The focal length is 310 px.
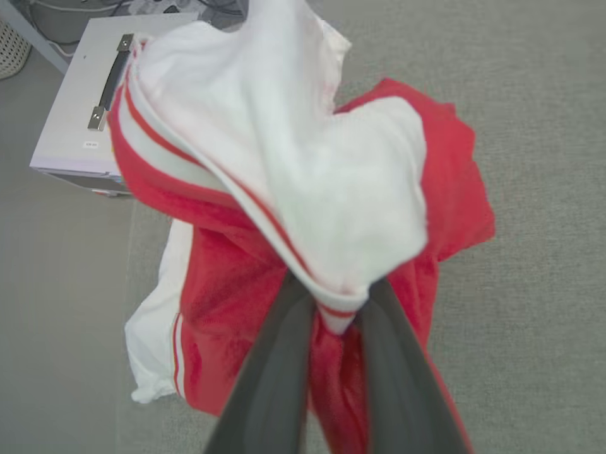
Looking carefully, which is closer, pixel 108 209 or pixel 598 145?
pixel 598 145

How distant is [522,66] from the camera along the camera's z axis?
0.199m

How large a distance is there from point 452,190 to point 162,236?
0.221 metres

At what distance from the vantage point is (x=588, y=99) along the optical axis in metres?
0.182

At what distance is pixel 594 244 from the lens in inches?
6.49

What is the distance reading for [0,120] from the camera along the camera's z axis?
862 mm

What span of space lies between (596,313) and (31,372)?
94.2cm

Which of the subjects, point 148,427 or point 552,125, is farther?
point 148,427

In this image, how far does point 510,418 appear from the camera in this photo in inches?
6.37

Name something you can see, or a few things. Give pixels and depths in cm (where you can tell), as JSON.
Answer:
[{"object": "white case", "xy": [86, 107], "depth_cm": 55.0}, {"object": "garment", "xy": [273, 189]}]

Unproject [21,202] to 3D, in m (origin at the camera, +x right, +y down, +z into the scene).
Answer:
(-0.701, -0.062, 0.782)

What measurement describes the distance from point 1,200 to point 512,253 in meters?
1.098

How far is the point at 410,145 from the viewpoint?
0.080 meters

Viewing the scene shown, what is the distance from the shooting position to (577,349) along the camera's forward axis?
0.520ft

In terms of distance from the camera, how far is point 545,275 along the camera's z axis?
0.169m

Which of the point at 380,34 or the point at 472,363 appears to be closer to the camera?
the point at 472,363

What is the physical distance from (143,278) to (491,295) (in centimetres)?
24.8

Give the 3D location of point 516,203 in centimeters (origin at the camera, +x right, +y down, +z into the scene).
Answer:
(13.2, -1.4, 18.0)
